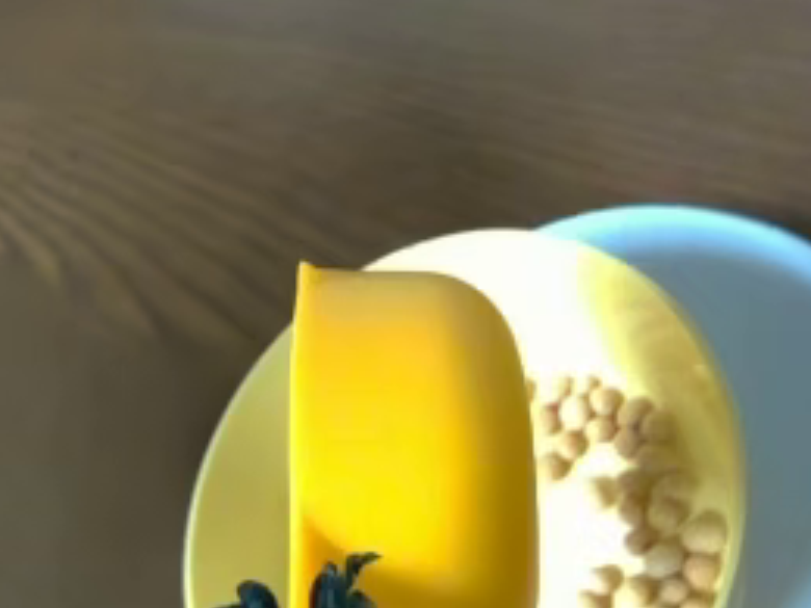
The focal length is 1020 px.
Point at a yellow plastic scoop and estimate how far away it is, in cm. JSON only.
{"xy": [413, 441], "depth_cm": 12.2}
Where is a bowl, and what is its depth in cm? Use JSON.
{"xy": [600, 325], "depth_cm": 21.8}
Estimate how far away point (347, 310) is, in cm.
13.3
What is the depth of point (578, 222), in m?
0.264
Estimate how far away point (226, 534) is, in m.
0.235
